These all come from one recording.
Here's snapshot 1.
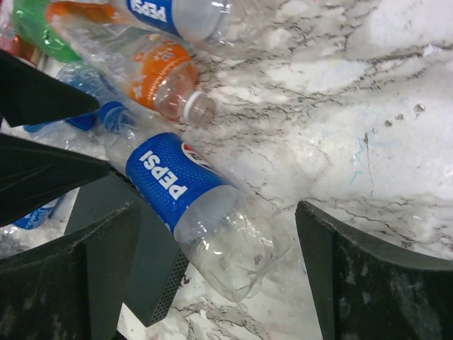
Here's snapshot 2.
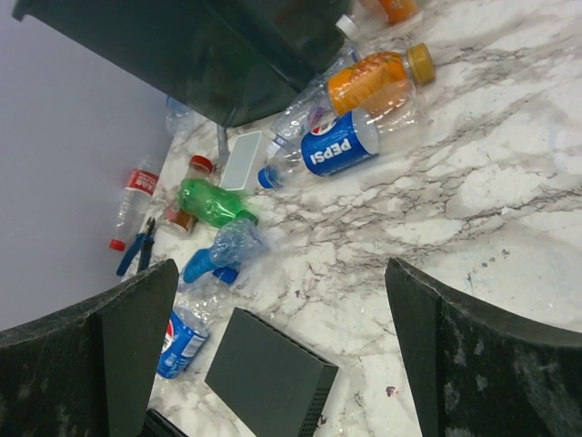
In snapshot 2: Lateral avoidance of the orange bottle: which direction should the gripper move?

Left

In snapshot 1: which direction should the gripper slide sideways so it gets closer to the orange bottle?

Left

